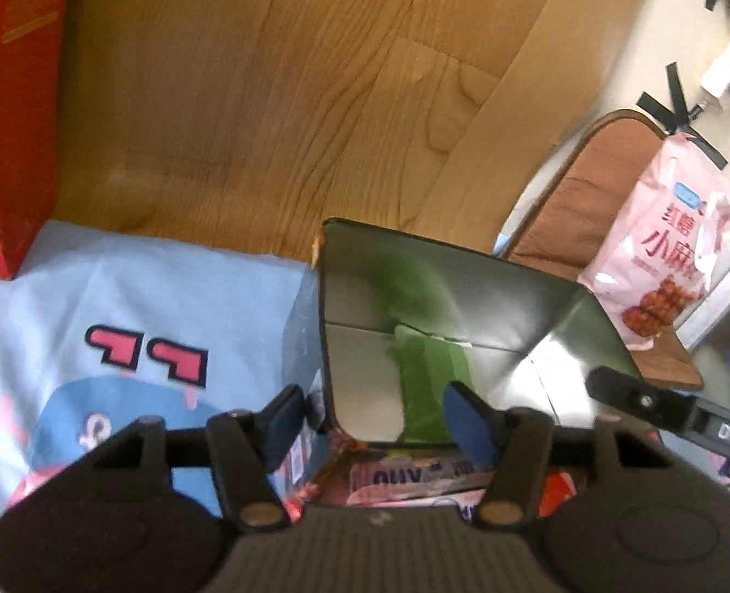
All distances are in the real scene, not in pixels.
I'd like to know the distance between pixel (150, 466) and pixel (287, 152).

26.9 centimeters

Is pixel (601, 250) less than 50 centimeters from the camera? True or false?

true

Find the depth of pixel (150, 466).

6.9 centimeters

